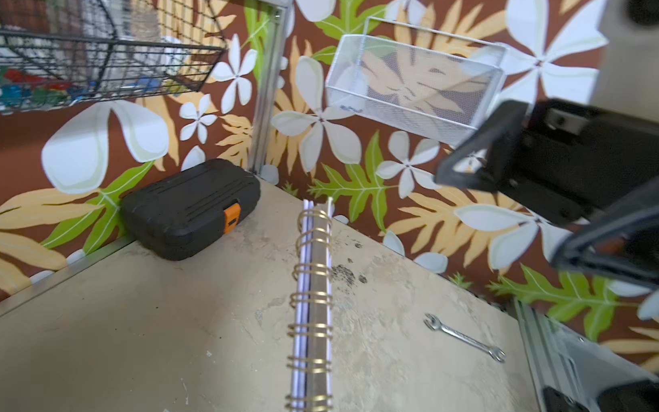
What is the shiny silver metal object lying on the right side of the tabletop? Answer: It is a wrench.
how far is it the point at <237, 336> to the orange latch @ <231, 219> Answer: 7.5in.
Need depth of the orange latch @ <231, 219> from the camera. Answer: 18.5in.
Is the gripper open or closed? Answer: The gripper looks open, with a gap between its dark fingers.
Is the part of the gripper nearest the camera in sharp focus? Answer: No, it's blurry.
